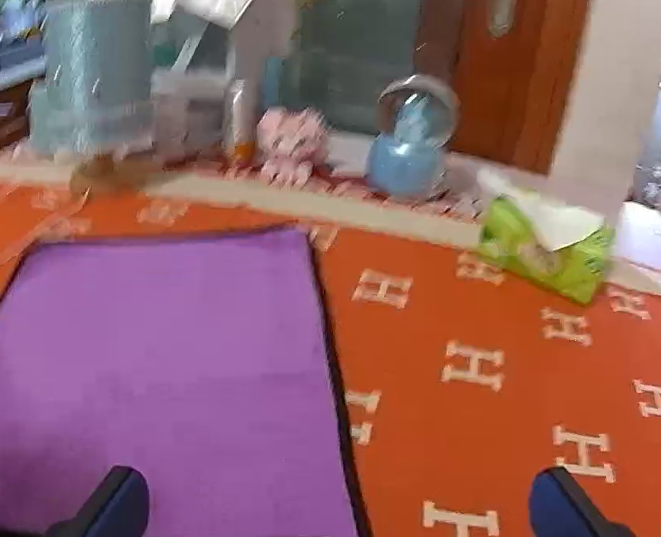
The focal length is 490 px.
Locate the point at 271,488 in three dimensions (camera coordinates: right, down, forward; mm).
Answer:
(-34, 122, 251)

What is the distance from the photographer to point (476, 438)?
297 mm

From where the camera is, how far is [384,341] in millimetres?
372

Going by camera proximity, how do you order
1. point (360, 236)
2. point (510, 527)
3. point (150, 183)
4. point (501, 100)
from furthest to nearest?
point (501, 100) > point (150, 183) > point (360, 236) > point (510, 527)

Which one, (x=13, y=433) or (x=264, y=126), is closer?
(x=13, y=433)

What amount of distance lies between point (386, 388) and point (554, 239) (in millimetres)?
220

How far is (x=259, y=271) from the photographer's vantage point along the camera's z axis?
0.424m

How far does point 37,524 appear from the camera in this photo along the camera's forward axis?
0.679 ft

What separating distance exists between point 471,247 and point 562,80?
15.91 inches

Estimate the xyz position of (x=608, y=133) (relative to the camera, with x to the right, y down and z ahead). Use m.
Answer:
(0.467, -0.245, 0.709)

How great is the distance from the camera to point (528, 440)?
297 mm

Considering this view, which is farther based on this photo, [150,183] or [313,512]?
[150,183]

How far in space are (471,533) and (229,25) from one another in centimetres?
67.3

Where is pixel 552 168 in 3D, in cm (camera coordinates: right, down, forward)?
(38.0, -18.3, 77.0)

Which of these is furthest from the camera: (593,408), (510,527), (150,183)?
(150,183)

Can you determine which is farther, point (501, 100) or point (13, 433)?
point (501, 100)

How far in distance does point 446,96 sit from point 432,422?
39.4 centimetres

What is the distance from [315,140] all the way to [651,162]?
9.809ft

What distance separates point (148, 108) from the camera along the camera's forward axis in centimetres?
53.2

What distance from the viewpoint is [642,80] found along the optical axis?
0.644 metres

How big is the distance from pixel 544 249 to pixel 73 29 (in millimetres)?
544

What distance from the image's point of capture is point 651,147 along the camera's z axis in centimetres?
260.6

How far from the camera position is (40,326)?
1.120 feet
